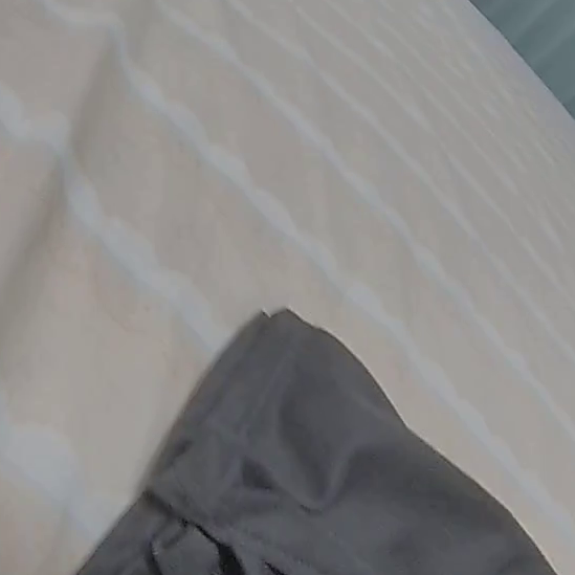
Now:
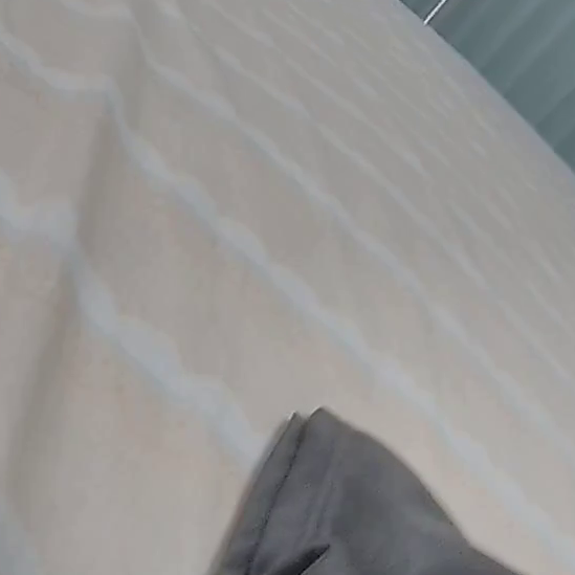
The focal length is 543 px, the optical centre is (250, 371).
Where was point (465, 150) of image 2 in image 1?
[477, 111]
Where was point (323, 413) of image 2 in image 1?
[285, 312]
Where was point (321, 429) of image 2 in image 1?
[281, 325]
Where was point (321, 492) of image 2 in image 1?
[273, 373]
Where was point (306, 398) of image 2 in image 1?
[272, 301]
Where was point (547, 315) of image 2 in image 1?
[540, 273]
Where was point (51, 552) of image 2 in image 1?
[19, 396]
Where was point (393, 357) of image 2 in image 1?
[365, 283]
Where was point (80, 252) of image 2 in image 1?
[73, 159]
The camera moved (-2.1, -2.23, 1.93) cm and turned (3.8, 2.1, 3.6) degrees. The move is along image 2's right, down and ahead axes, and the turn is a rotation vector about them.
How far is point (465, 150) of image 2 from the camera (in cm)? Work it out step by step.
Same point in image 1: (477, 111)
Lens distortion: too large to triangulate
Depth ≈ 52.5 cm
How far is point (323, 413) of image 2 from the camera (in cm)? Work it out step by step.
Same point in image 1: (285, 312)
Lens distortion: small
Corrected for the turn = (285, 312) rotated by (-3.8, -2.1, -3.6) degrees = (262, 347)
Parallax in y = 347 - 413 = -66 px
Pixels from centre = 347 - 371 = -24 px
Depth = (focal length · move down - pixels from centre · move ahead) / parallax = (543 · (-2.23) - (-24) · 1.93) / (-66) = (-1210.89 - (-46.32)) / (-66) = -1164.57 / (-66) = 17.6 cm
